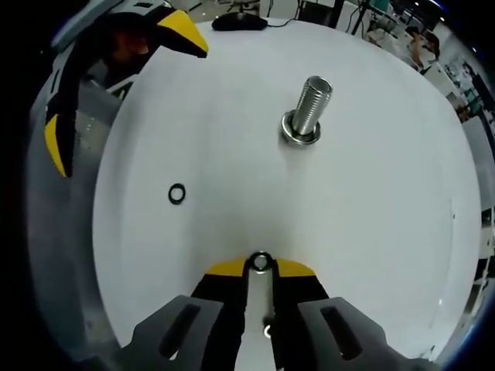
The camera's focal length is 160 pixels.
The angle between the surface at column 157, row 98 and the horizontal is 0 deg.
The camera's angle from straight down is 14 deg.
